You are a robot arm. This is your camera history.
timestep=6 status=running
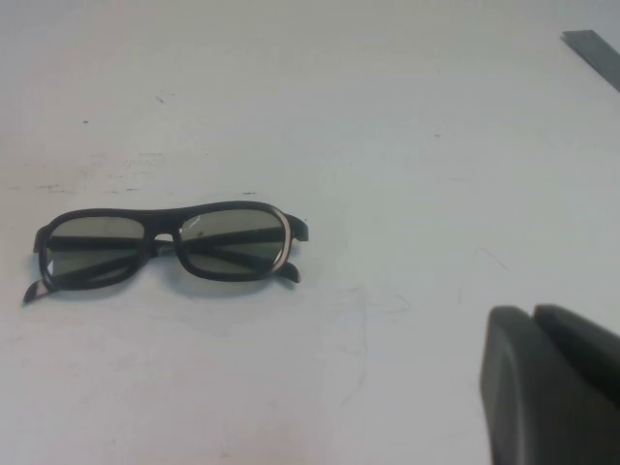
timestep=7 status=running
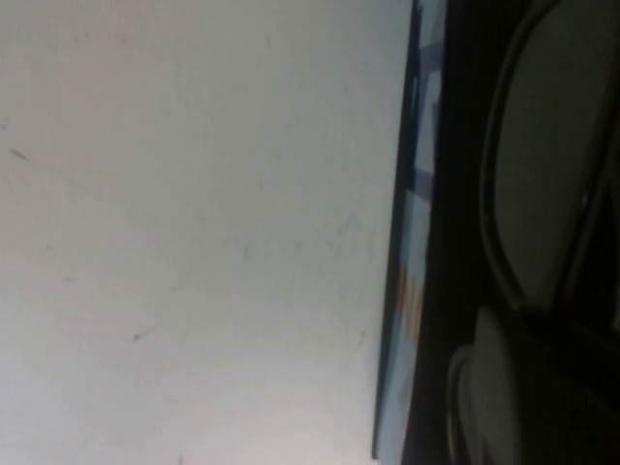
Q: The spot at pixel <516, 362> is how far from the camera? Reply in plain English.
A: The camera is separated from the spot at pixel <516, 362> by 96mm.
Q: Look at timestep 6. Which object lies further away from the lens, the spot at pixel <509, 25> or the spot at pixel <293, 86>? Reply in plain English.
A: Of the spot at pixel <509, 25> and the spot at pixel <293, 86>, the one with the larger depth is the spot at pixel <509, 25>.
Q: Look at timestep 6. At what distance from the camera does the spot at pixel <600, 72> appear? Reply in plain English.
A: Along the camera's viewing axis, the spot at pixel <600, 72> is 487mm out.
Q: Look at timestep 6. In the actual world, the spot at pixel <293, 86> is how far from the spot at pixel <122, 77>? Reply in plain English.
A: Measured point to point, the spot at pixel <293, 86> and the spot at pixel <122, 77> are 143mm apart.
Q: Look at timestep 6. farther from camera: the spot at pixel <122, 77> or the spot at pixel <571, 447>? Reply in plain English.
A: Of the spot at pixel <122, 77> and the spot at pixel <571, 447>, the more remote from the camera is the spot at pixel <122, 77>.
